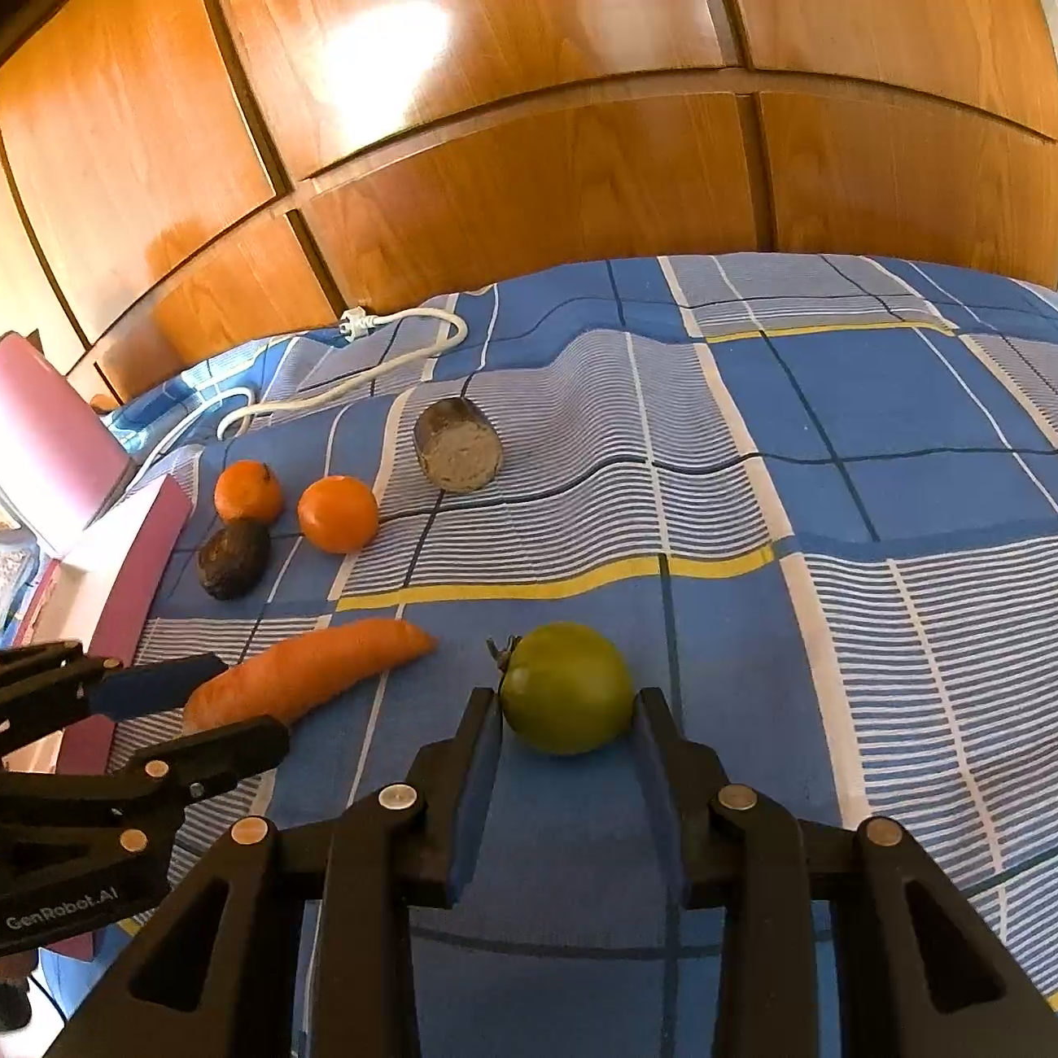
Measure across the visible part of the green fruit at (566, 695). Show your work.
True size: about 3.1 cm
Edge pixels: (549, 624), (581, 752)
Size in the image = sqrt((581 - 549)^2 + (752 - 624)^2) = 132 px
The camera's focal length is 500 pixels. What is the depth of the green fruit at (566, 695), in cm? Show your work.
Depth = focal length * true size / size in the image = 500 * 3.1 / 132 = 11.7 cm
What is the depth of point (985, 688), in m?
0.10
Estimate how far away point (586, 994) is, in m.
0.08
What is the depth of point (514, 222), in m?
0.34
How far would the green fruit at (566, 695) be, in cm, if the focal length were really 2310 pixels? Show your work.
Depth = focal length * true size / size in the image = 2310 * 3.1 / 132 = 54.2 cm
